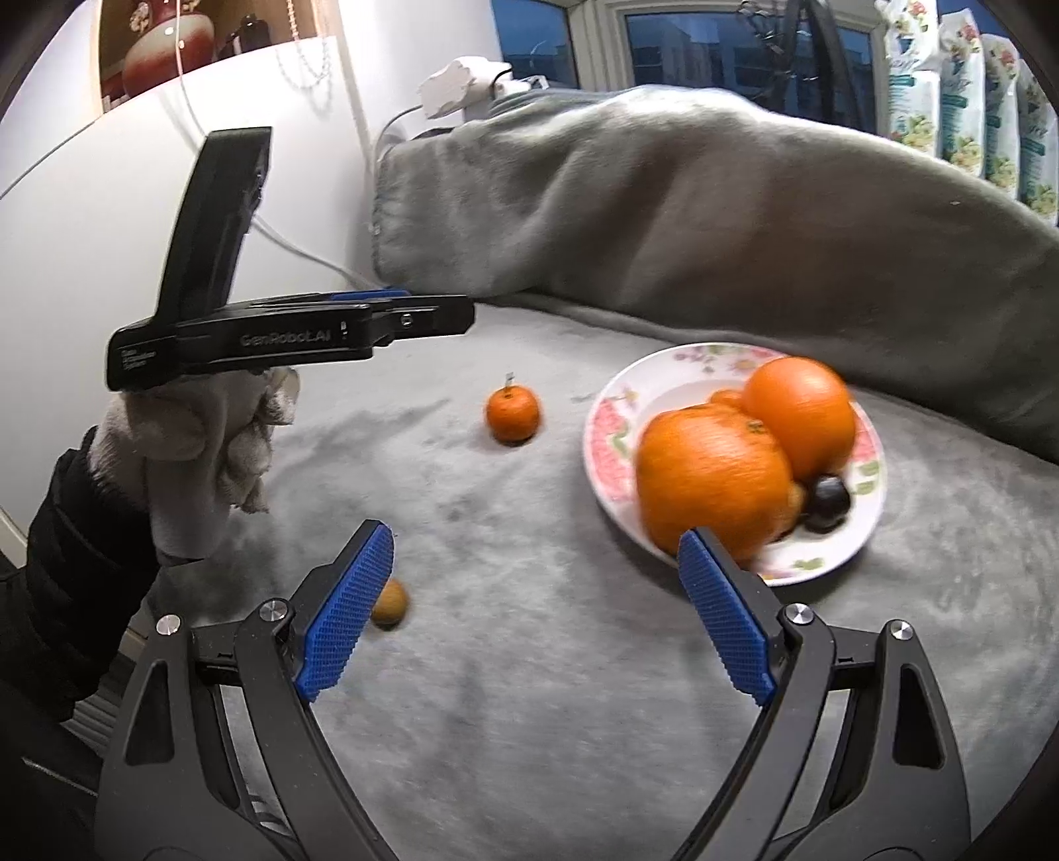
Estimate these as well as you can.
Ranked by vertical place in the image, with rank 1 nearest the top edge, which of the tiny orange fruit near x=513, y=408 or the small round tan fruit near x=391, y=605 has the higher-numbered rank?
The small round tan fruit
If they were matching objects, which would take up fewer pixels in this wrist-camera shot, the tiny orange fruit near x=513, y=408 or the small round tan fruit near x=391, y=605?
The tiny orange fruit
